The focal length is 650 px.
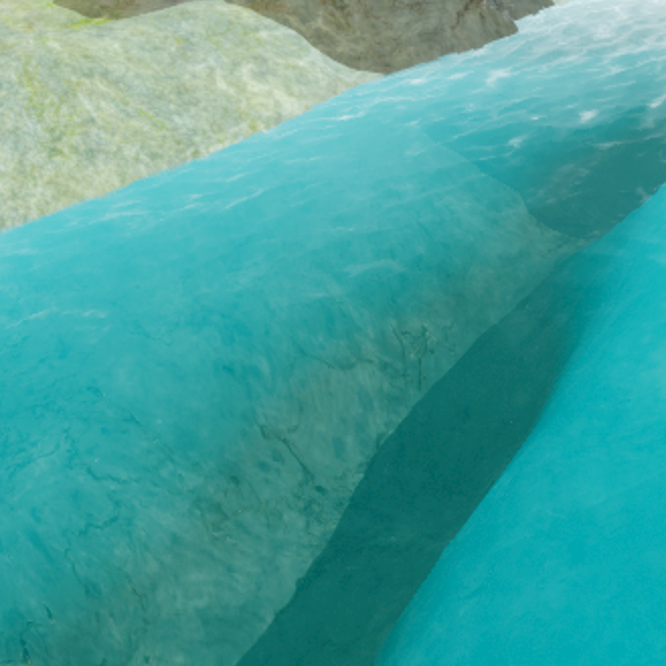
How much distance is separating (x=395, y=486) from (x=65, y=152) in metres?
11.2

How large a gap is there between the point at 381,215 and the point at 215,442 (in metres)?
7.04

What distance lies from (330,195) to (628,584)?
12772mm

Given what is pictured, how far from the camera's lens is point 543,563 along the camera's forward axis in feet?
21.6

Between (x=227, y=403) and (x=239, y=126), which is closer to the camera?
(x=227, y=403)

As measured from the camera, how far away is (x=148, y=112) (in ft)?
57.1

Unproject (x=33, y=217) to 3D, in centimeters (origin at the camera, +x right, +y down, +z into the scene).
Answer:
(-684, -278, 1559)

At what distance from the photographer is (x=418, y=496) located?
1474 cm

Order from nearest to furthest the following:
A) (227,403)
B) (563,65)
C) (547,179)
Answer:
(227,403) < (547,179) < (563,65)

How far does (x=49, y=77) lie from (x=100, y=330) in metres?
7.55

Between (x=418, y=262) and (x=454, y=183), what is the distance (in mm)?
3357

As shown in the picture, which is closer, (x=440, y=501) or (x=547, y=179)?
(x=440, y=501)

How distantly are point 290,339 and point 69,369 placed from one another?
445 cm

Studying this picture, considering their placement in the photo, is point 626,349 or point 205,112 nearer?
point 626,349

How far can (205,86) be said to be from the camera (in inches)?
728

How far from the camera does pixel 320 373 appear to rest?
15.3 meters

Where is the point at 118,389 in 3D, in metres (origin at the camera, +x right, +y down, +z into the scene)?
(-4.02, 0.95, 13.30)

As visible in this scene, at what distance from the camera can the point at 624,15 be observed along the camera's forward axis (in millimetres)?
25045

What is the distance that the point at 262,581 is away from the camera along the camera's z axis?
41.8 ft

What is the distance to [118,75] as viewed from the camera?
17715mm

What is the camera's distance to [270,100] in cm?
1871

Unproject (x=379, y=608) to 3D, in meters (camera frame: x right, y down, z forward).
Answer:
(0.85, 4.43, 11.63)

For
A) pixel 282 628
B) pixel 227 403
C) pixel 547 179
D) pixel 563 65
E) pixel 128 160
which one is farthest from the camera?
pixel 563 65
